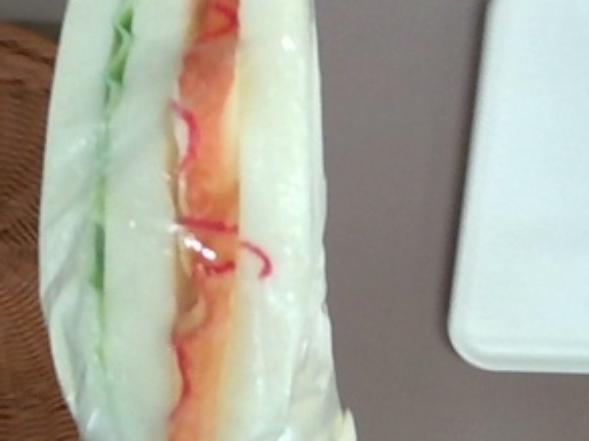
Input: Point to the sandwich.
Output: x=191, y=191
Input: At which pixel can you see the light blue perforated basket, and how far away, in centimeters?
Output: This photo doesn't show any light blue perforated basket.
